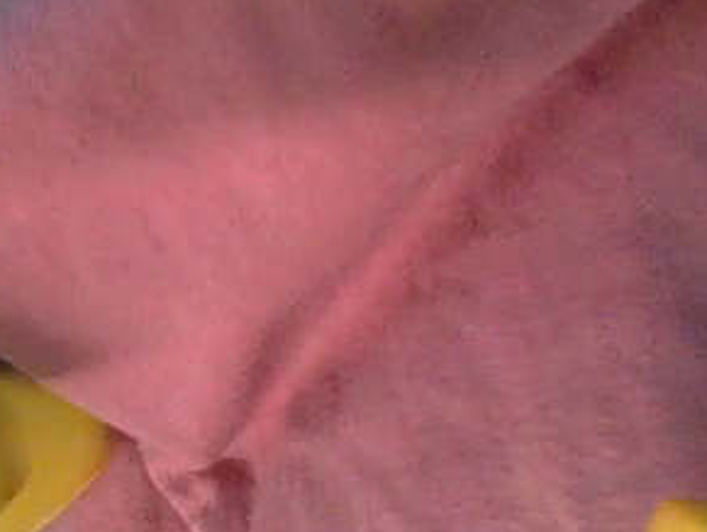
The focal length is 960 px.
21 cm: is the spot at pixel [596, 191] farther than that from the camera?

No.

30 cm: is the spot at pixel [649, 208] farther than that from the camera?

No.

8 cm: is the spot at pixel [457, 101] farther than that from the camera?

Yes.

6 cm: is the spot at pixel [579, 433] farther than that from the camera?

Yes.

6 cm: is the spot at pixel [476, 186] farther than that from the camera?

Yes.

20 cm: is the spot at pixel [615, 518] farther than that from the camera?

No.

